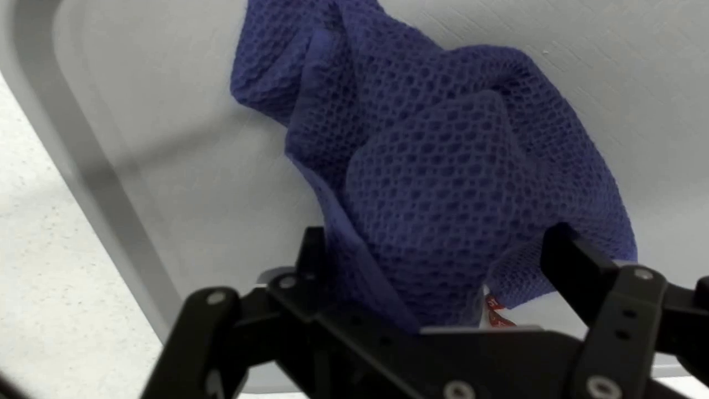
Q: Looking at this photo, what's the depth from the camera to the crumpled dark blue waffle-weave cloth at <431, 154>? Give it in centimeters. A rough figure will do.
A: 13 centimeters
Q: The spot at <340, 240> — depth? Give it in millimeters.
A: 140 millimeters
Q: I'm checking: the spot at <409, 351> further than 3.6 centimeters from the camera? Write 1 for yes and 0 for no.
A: 1
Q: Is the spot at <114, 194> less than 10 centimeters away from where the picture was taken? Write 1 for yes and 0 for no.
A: 0
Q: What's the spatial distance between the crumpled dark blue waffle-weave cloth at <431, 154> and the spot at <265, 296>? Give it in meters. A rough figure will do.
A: 0.07 meters
